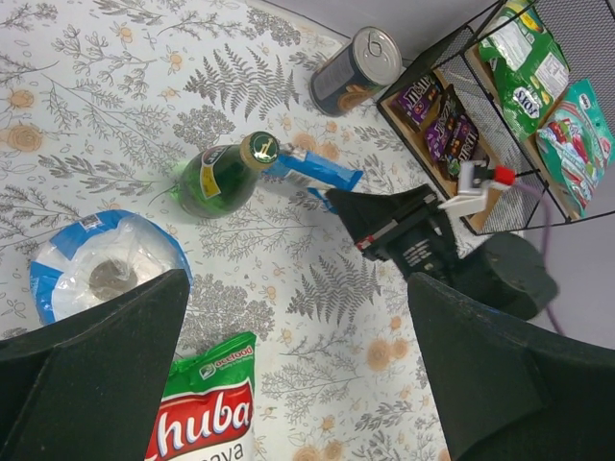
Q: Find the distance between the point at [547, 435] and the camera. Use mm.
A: Roughly 68 mm.
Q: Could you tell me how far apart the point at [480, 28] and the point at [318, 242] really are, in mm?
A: Roughly 336 mm.
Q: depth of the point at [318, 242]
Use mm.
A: Roughly 515 mm.
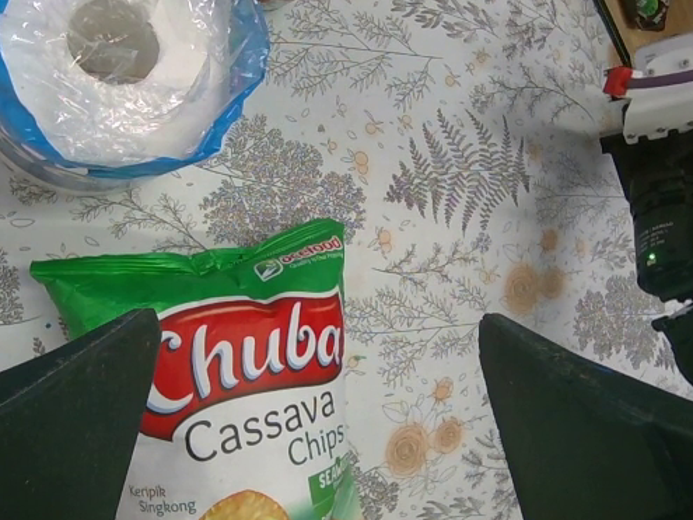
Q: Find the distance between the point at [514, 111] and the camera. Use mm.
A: Roughly 477 mm.
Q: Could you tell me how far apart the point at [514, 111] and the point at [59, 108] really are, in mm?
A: Roughly 391 mm.
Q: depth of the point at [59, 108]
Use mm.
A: Roughly 179 mm.
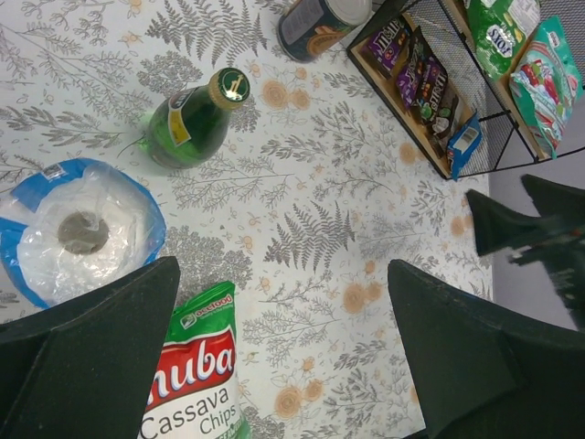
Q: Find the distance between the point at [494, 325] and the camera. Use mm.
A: Roughly 78 mm.
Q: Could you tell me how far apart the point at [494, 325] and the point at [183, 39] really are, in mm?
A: Roughly 453 mm.
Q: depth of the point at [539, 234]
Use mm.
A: Roughly 337 mm.
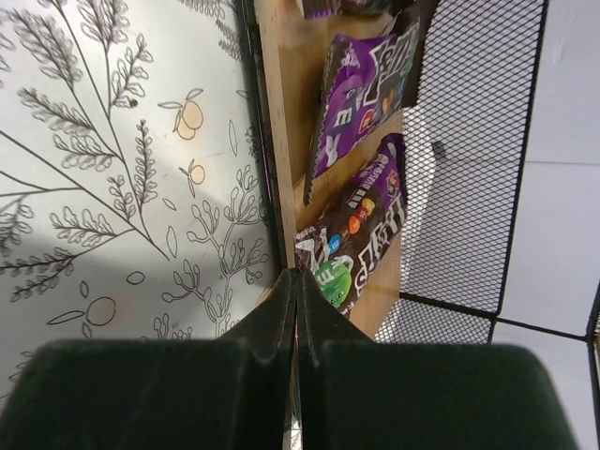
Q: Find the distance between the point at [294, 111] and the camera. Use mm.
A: Roughly 152 mm.
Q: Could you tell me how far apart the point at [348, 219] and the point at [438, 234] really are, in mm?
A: Roughly 236 mm.
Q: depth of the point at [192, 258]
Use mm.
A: Roughly 136 mm.
